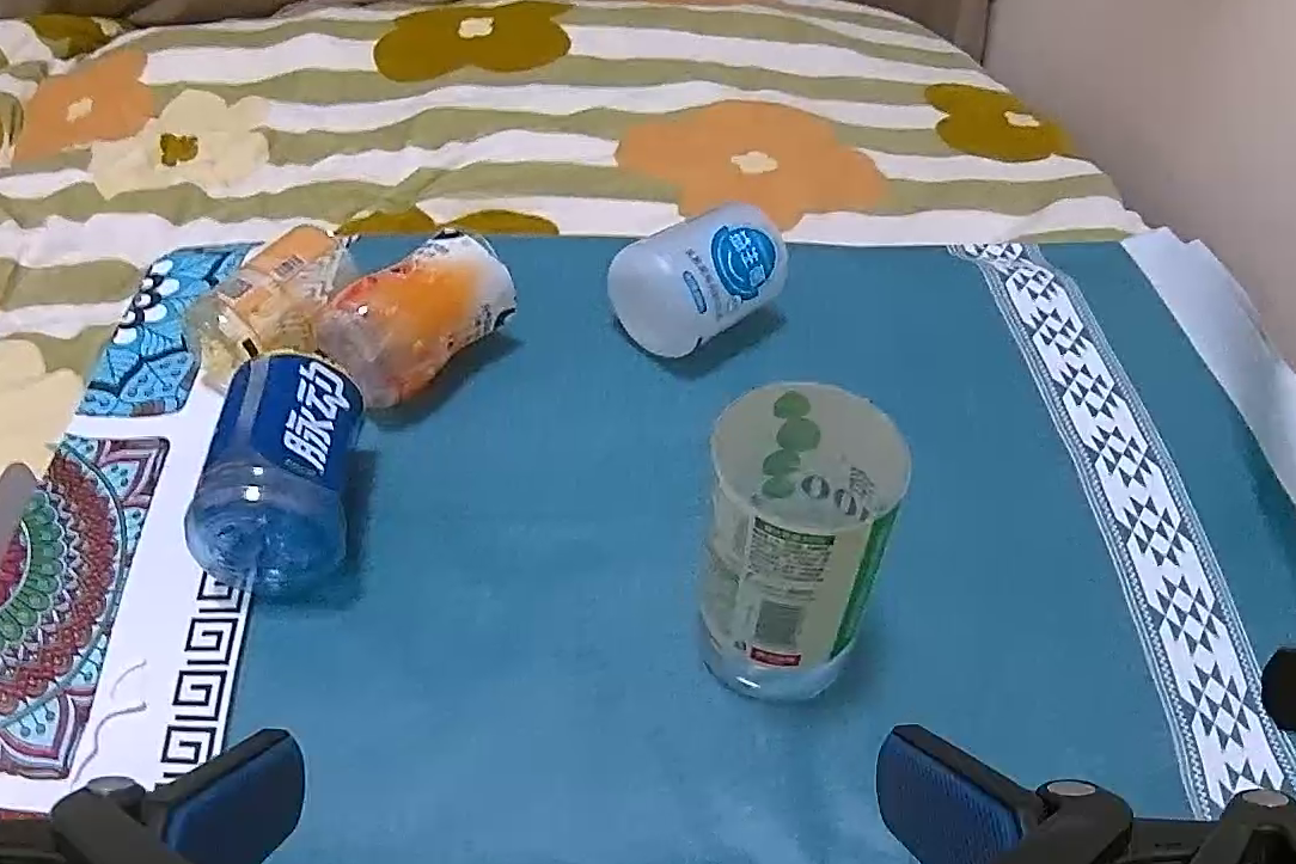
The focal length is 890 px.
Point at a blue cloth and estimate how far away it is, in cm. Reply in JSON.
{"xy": [503, 709], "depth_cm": 32.8}
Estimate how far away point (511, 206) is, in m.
0.85
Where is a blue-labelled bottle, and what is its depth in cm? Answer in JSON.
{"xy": [264, 526], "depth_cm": 32.3}
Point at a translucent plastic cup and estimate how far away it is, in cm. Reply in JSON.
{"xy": [810, 461], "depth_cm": 29.9}
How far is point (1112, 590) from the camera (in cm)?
36.2
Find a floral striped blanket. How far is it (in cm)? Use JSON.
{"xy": [79, 148], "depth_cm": 96.3}
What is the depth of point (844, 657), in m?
0.32
